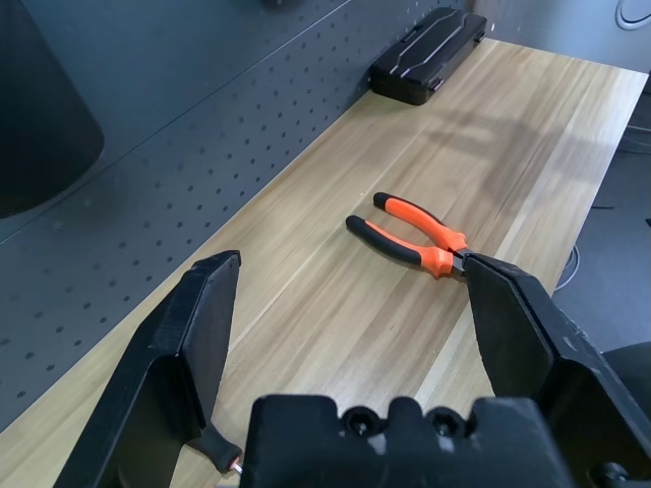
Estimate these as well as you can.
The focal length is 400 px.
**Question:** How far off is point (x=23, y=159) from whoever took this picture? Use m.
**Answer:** 0.134

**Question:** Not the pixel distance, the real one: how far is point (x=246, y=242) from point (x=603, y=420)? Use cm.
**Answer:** 33.4

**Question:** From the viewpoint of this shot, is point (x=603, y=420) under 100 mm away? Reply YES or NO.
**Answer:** YES

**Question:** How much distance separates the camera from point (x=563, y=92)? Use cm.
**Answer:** 48.9

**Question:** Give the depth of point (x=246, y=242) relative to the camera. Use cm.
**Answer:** 37.9

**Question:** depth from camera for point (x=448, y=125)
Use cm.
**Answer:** 46.4

